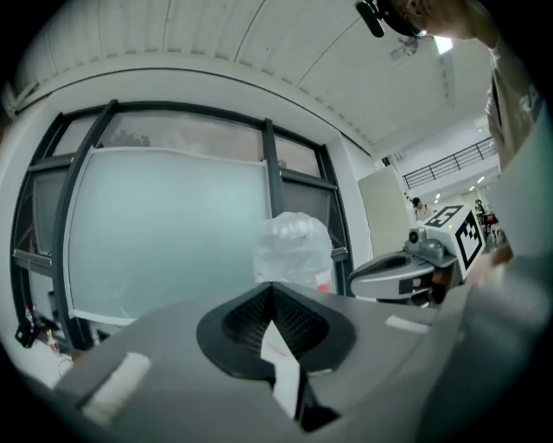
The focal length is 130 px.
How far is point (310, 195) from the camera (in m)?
1.346
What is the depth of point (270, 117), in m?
1.220
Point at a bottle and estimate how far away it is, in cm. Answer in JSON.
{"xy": [291, 251], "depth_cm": 33.0}
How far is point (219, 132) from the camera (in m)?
1.040
